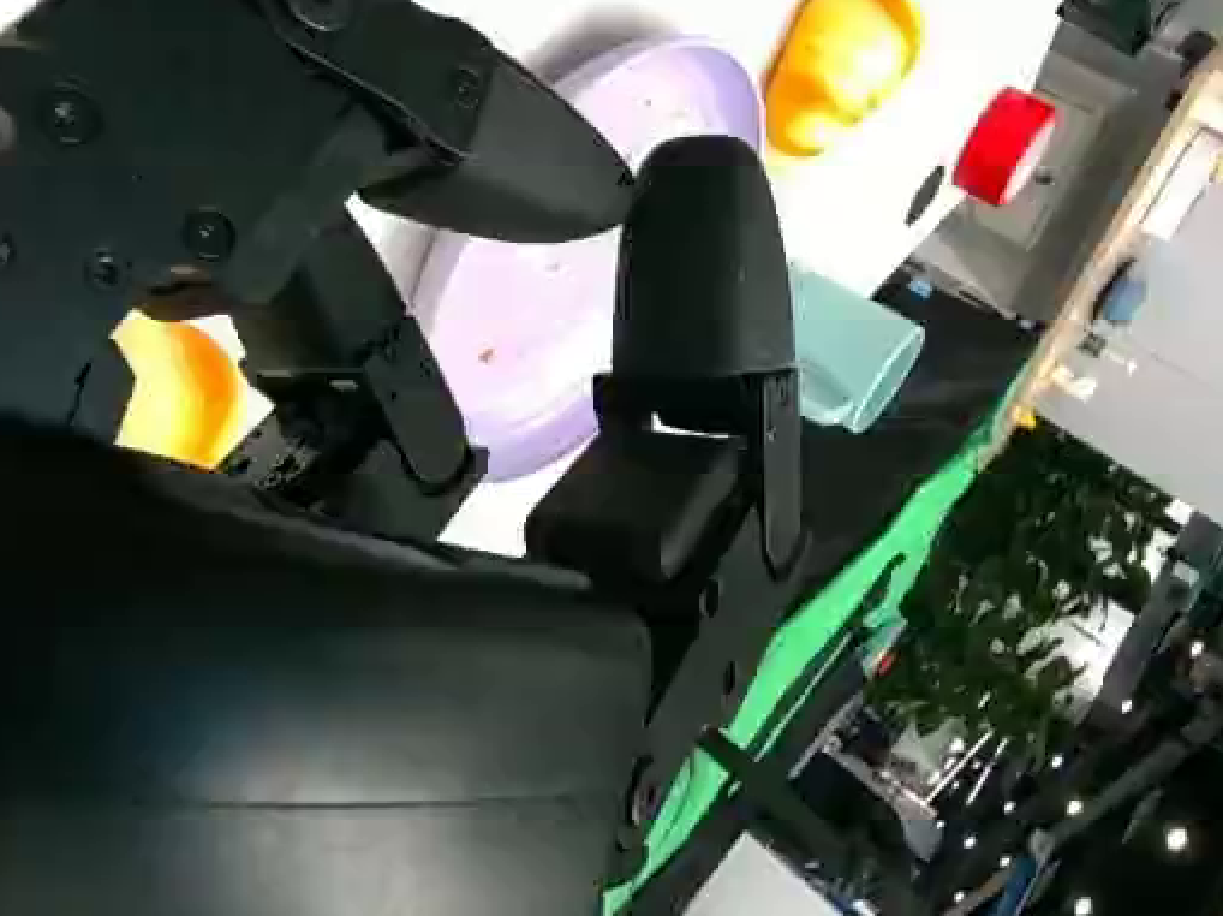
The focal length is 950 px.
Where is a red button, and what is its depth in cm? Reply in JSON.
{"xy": [1007, 145], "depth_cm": 76.7}
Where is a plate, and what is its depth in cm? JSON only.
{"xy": [695, 90], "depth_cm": 36.9}
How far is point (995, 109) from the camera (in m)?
0.770
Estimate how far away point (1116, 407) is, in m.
2.416
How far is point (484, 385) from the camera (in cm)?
36.4
